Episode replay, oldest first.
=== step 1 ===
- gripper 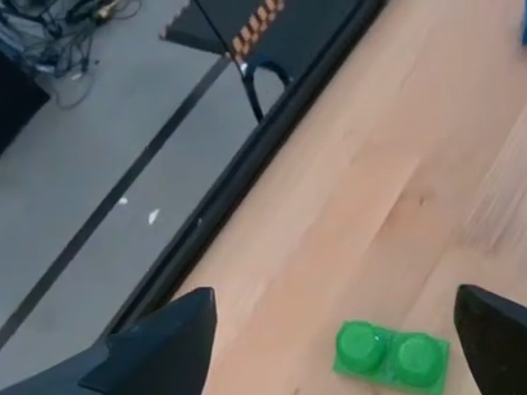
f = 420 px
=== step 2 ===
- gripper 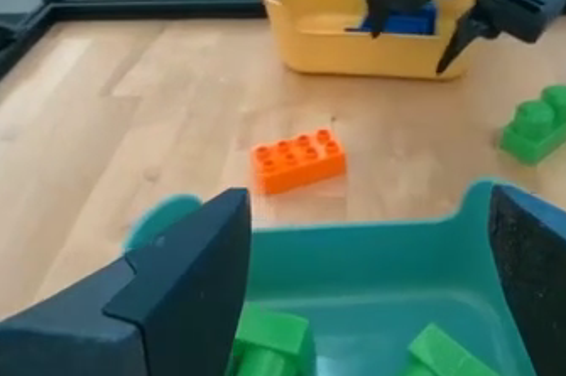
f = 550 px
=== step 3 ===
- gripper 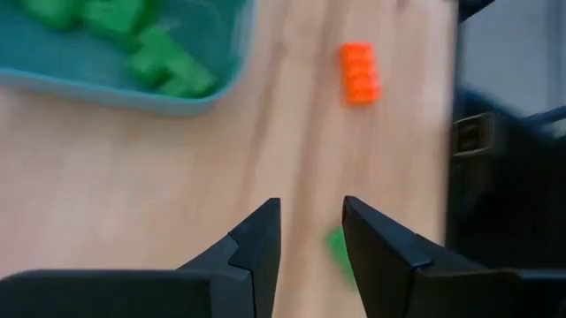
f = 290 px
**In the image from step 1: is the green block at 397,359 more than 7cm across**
No

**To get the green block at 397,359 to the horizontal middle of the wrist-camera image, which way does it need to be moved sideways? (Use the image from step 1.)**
Left

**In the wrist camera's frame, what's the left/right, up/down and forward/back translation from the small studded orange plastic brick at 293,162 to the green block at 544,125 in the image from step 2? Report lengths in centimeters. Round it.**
18cm to the right, 3cm up and 1cm forward

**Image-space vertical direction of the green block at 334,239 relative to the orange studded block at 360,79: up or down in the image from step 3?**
Down

